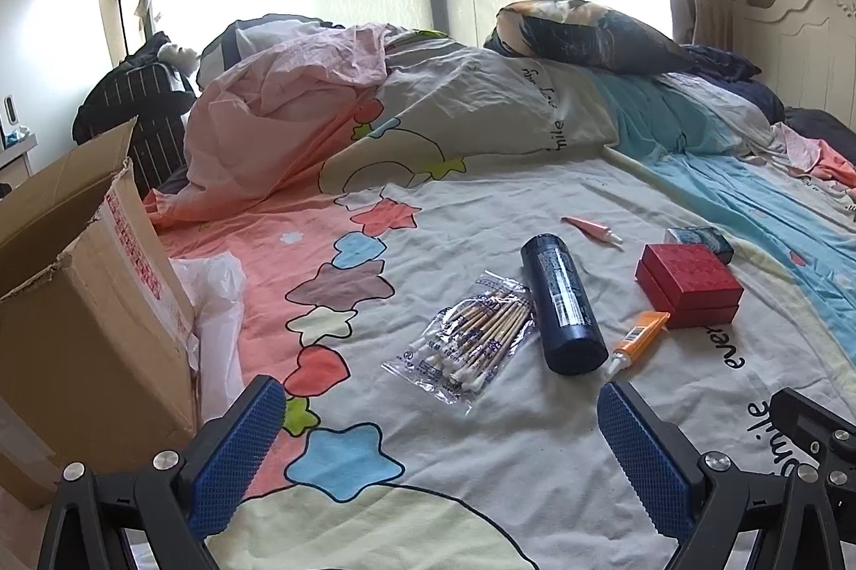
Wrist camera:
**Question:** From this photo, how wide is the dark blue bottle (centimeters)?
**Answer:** 3.8 centimetres.

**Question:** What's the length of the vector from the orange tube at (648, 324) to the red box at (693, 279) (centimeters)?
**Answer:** 5.1 centimetres.

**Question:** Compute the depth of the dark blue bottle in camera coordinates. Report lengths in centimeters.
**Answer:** 21.5 centimetres.

